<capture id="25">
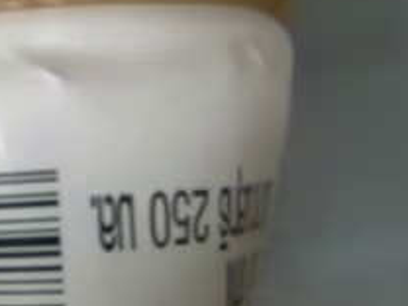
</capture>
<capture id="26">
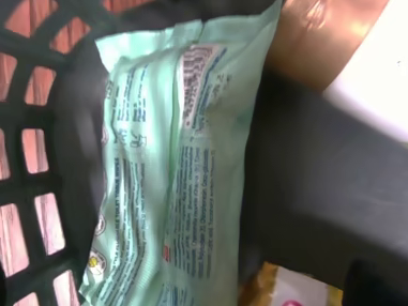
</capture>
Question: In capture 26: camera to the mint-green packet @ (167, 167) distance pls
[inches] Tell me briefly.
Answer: The mint-green packet @ (167, 167) sits about 4.8 inches away.

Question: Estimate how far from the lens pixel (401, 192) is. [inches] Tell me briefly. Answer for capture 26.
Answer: Somewhere near 5.7 inches.

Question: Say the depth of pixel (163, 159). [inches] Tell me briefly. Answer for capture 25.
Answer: Roughly 2.4 inches.

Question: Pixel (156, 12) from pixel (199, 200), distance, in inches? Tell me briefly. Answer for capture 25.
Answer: Roughly 0.7 inches.

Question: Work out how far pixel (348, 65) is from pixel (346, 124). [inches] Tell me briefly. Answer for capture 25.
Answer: roughly 0.5 inches

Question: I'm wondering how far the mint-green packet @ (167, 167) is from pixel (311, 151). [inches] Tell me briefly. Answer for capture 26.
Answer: It's about 2.5 inches.

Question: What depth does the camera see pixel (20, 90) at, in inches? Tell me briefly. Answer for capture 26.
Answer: The camera is 5.2 inches from pixel (20, 90).

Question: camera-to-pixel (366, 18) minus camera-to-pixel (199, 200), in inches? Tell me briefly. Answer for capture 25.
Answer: Depth difference is 2.9 inches.

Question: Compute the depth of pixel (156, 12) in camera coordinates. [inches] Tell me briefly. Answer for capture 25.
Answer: The camera is 2.4 inches from pixel (156, 12).

